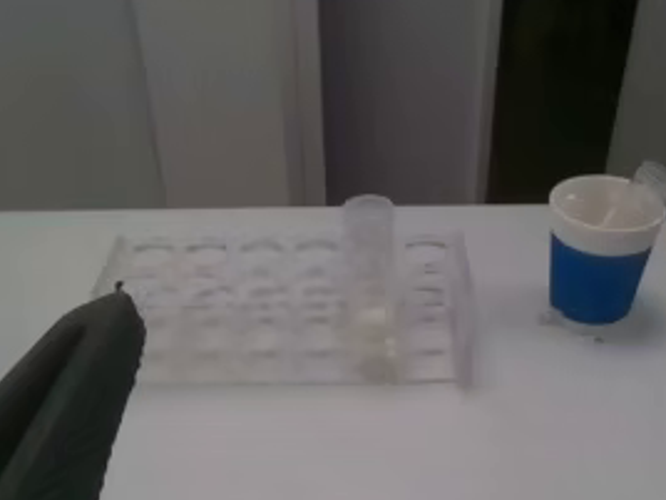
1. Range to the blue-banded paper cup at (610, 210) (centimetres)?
55.9 centimetres
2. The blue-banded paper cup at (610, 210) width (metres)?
0.063 metres
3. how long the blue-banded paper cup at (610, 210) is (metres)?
0.101 metres
